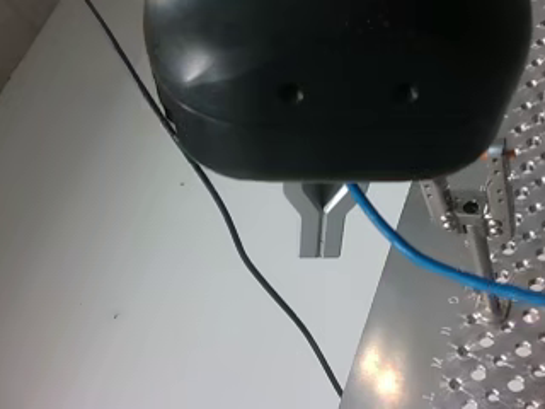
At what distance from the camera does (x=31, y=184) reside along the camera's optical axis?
1.811m

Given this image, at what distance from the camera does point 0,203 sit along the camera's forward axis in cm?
183.2

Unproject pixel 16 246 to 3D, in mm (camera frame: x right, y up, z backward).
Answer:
(-820, -134, -1676)

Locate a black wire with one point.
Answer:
(230,230)

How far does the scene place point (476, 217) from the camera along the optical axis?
0.691 ft

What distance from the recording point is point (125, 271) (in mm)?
1412

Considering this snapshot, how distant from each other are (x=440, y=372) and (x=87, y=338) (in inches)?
48.47

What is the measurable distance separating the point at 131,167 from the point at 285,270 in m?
0.681

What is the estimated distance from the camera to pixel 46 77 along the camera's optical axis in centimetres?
215.4

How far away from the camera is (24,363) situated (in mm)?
1408

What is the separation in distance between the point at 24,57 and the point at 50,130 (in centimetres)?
60.2

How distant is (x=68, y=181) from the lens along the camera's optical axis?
5.671 ft

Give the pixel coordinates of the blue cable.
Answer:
(460, 276)

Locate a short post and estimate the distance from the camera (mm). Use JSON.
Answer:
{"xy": [477, 244], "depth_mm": 236}

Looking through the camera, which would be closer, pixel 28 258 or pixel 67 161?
pixel 28 258

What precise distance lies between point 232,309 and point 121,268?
393mm

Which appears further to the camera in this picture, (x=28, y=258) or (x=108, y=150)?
(x=108, y=150)

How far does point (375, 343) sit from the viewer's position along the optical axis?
0.324m

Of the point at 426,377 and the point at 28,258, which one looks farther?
the point at 28,258

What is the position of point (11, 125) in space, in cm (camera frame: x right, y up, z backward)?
(-102.9, 31.1, -207.7)
